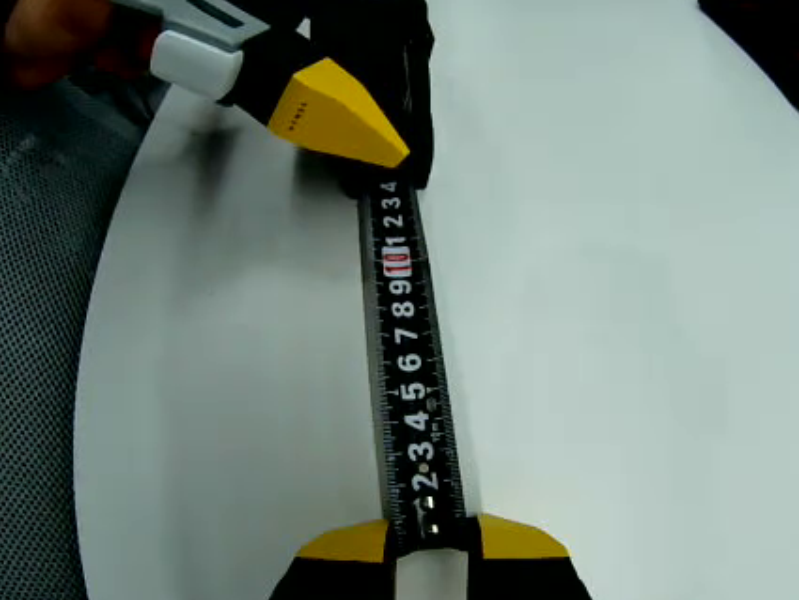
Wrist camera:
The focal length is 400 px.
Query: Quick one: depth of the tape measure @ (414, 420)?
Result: Somewhere near 11.7 centimetres.
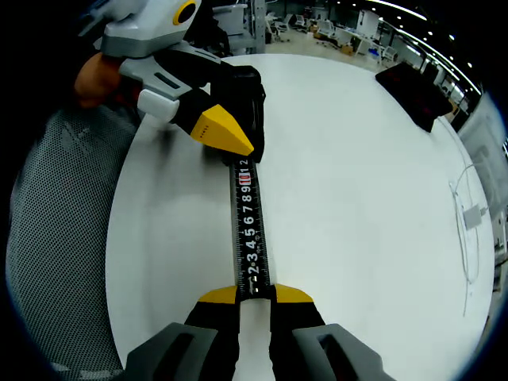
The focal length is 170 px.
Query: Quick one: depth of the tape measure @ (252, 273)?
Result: Somewhere near 10.8 centimetres.
